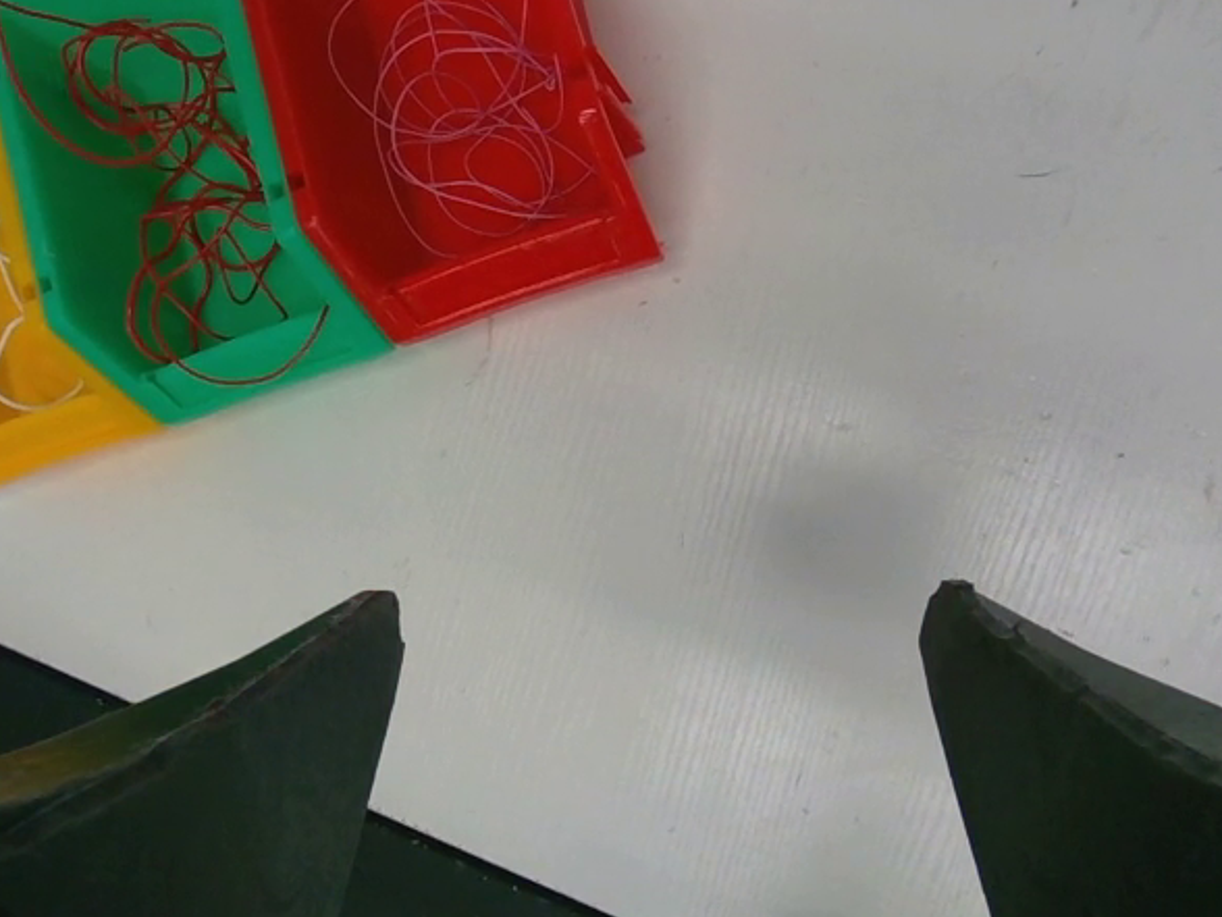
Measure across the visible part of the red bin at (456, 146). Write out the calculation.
Physical span: about 12.6 cm
Opposite edges: (287, 173), (622, 91)
Span in pixels = sqrt((622 - 287)^2 + (173 - 91)^2) = 345 px
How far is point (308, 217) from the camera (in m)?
0.327
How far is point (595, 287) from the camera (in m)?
0.385
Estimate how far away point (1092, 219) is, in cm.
33.6
